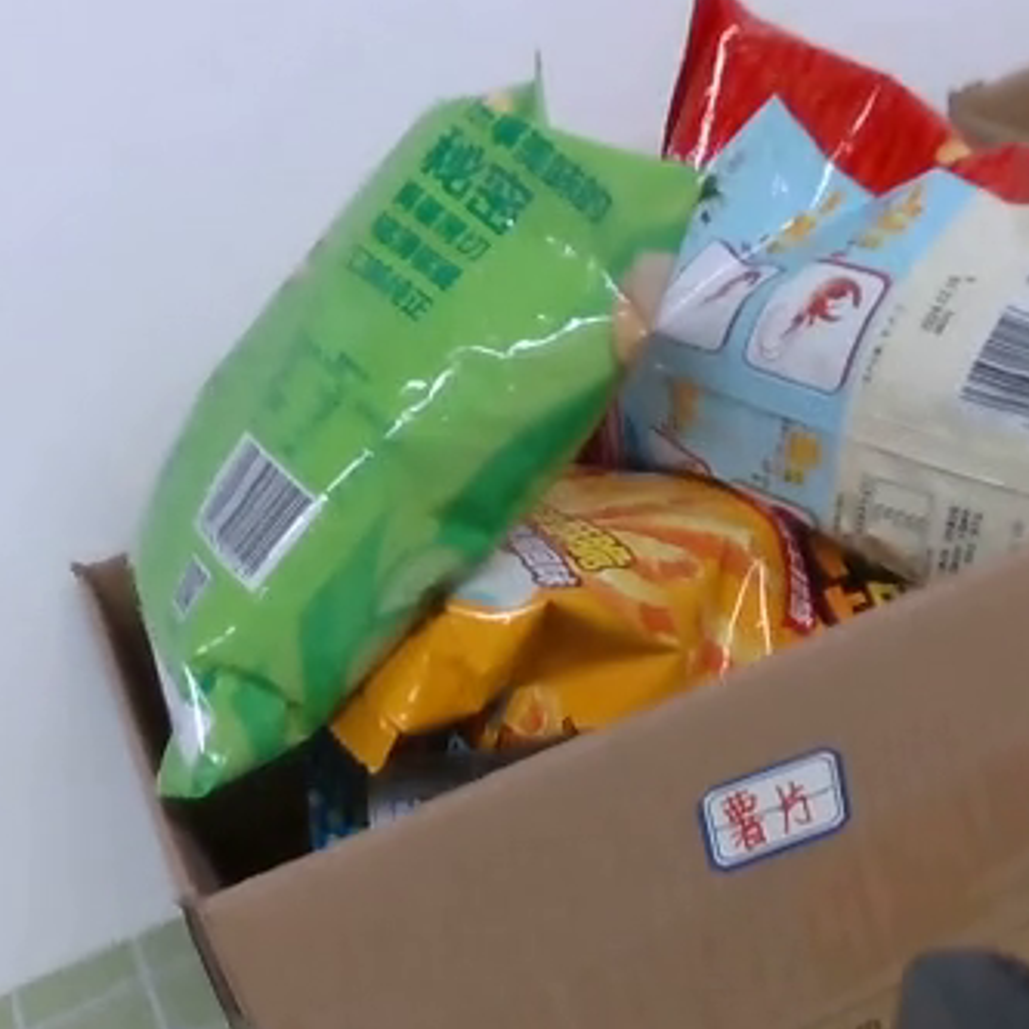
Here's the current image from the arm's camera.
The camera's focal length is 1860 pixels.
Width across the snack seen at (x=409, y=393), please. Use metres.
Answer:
It measures about 0.093 metres.
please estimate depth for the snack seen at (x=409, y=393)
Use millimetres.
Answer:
Around 464 millimetres.
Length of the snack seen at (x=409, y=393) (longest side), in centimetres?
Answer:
I'd put the snack seen at (x=409, y=393) at 17.8 centimetres.
